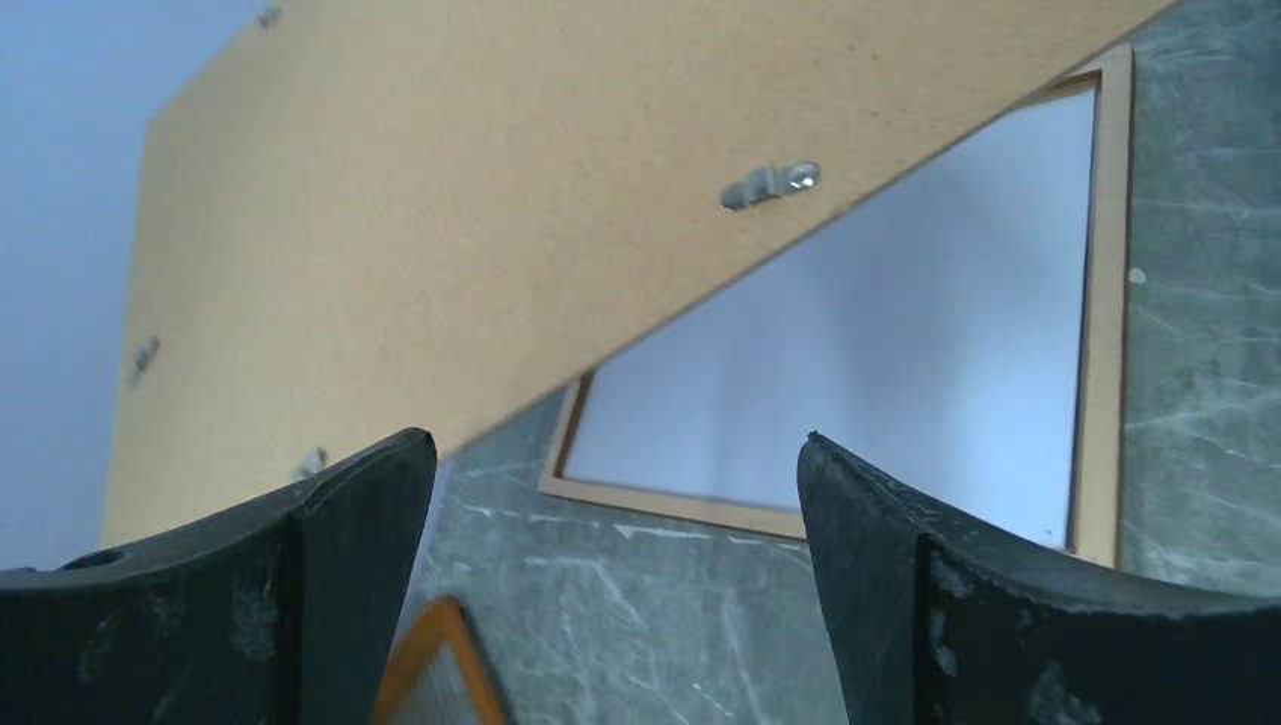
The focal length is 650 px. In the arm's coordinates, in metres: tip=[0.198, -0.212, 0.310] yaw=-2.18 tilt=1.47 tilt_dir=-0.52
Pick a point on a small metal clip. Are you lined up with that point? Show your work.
Small metal clip: pixel (771, 182)
Spot straight below the gripper: (989, 629)
Gap right in the image ≈ 0.045 m, ignoring height (the point only appears left of the landing spot because of the viewpoint)
Gap up in the image ≈ 0.057 m
Image right, in the arm's axes = (cos(yaw), sin(yaw)) = (cos(-2.18), sin(-2.18)) = (-0.572, -0.820)
Image up, in the arm's axes = (-sin(yaw), cos(yaw)) = (0.820, -0.572)
Move = gap right * image right + gap up * image up = 0.045 * (-0.572, -0.820) + 0.057 * (0.820, -0.572) = (0.021, -0.070) m
New position = tip + move = (0.198, -0.212) + (0.021, -0.070) = (0.219, -0.282) m
Distance to move = sqrt(0.021^2 + (-0.070)^2) = 0.073 m
Lined up (within 0.02 m)? 0.073 >= 0.02, so no
